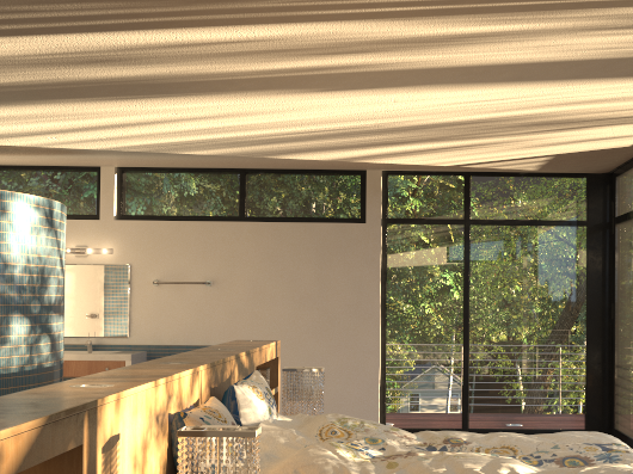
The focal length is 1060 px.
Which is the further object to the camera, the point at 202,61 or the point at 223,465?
the point at 202,61

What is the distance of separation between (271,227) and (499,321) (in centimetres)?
231

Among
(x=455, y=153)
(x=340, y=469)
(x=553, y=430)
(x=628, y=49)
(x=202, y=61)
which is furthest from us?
(x=553, y=430)

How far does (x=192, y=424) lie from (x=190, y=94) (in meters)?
1.26

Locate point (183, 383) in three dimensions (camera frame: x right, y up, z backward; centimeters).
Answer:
(-53, -59, -428)

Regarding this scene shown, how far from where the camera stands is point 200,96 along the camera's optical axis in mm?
4200

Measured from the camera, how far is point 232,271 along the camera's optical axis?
9934 mm

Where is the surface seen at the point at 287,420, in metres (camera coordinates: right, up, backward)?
(-0.14, -0.91, -5.24)

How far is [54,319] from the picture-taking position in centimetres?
524

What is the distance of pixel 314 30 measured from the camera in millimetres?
3429

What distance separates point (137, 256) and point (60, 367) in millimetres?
4673

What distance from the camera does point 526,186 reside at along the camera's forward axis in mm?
9862

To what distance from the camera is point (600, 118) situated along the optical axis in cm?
621

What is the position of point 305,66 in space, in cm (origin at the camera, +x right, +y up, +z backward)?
(-4, 62, -391)

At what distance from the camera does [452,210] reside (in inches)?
390

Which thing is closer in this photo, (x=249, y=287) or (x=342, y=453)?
(x=342, y=453)

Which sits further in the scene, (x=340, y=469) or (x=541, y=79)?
(x=541, y=79)

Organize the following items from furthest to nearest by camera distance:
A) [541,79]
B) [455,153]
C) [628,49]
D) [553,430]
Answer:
[553,430] > [455,153] > [541,79] > [628,49]

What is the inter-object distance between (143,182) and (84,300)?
48.1 inches

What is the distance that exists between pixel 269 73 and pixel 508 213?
624cm

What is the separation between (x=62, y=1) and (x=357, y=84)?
169 centimetres

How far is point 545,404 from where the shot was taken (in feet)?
31.9

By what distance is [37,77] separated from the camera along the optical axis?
3605mm
